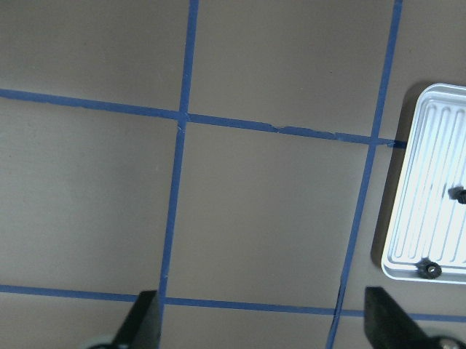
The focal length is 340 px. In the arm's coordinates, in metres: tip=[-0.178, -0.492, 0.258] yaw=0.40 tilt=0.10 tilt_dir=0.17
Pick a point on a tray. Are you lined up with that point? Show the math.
Tray: pixel (430, 182)
Going straight down, the gripper lands at: (223, 192)
Error right in the image ≈ 0.274 m
Error up in the image ≈ 0.003 m
Image right, in the arm's axes = (cos(yaw), sin(yaw)) = (cos(0.40), sin(0.40)) = (0.921, 0.389)
Image up, in the arm's axes = (-sin(yaw), cos(yaw)) = (-0.389, 0.921)
Move = error right × image right + error up × image up = 0.274 × (0.921, 0.389) + 0.003 × (-0.389, 0.921) = (0.251, 0.109) m
Target = tip + move = (-0.178, -0.492) + (0.251, 0.109) = (0.073, -0.383) m
Distance to move = √(0.251² + 0.109²) = 0.274 m
Lined up (within 0.02 m)? 0.274 ≥ 0.02, so no
